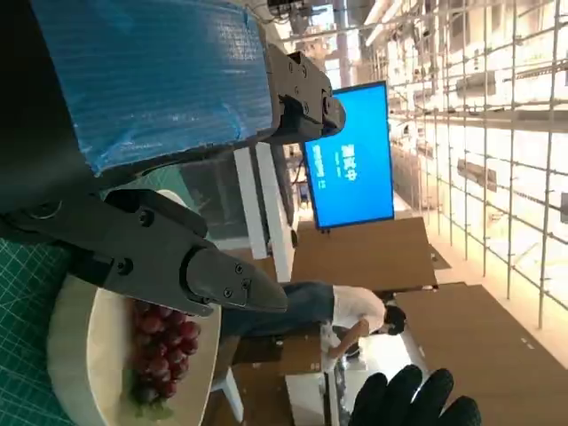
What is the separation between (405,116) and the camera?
16.258 feet

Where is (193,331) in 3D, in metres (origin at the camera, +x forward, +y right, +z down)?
(0.359, -0.093, 0.120)

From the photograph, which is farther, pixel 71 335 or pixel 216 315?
pixel 216 315

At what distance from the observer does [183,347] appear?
35.8cm

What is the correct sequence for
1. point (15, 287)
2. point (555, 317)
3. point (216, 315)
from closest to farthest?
1. point (15, 287)
2. point (216, 315)
3. point (555, 317)

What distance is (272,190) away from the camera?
138.7 centimetres

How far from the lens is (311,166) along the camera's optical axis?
4.521ft

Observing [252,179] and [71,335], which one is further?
[252,179]

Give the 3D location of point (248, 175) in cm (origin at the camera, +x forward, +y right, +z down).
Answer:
(134.9, -13.4, -15.4)

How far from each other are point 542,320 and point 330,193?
10.633 feet

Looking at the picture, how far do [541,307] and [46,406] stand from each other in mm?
4277

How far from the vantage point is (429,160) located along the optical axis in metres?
5.020

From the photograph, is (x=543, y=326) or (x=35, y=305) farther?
(x=543, y=326)

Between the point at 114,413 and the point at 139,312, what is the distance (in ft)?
0.289

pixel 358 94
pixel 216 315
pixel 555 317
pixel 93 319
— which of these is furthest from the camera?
pixel 555 317

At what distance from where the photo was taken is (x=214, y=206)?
159.2 centimetres

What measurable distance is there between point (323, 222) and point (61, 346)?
1.264m

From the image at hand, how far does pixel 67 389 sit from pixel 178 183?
32.9cm

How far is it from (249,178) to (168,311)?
103.4cm

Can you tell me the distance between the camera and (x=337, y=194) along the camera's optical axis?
55.51 inches

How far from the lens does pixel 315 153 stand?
1.358 metres

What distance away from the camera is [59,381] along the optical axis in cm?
23.2

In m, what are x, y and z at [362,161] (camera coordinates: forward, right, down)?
(1.355, 0.310, -0.211)
